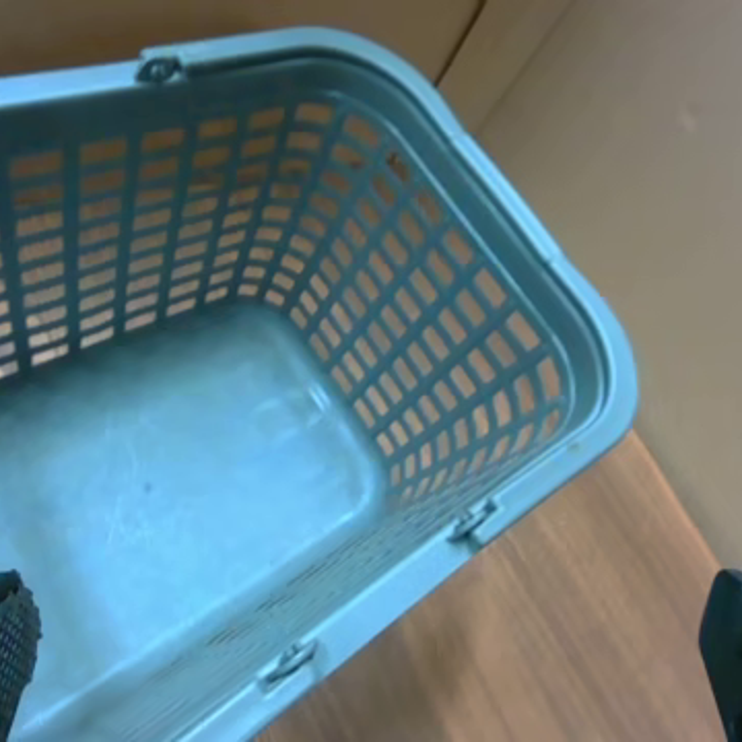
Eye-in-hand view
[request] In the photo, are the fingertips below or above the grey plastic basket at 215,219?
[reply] below
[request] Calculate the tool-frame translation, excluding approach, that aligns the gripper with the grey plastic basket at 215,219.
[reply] 11.1cm to the left and 4.0cm down
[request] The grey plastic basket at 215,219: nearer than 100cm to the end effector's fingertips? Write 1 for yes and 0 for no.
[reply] 1
